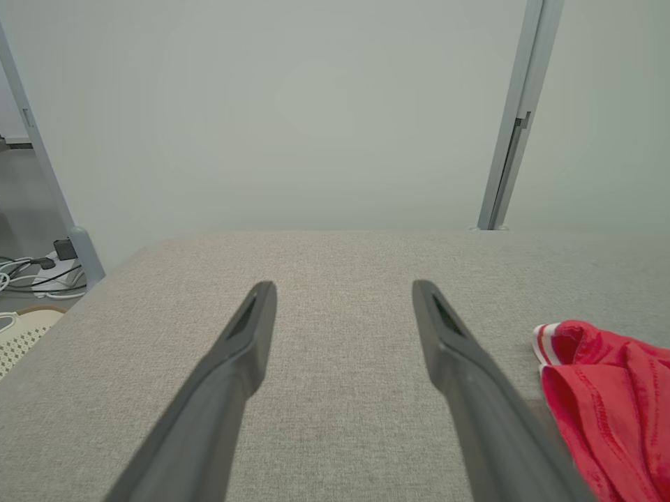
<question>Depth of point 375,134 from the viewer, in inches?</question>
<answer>28.3 in</answer>
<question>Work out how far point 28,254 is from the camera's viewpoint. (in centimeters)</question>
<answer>120.9 cm</answer>
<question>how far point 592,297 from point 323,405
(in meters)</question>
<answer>0.303 m</answer>
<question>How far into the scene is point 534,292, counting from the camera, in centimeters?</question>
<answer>34.8 cm</answer>
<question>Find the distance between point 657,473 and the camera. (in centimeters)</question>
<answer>16.5 cm</answer>
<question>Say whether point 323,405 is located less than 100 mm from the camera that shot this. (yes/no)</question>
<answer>no</answer>
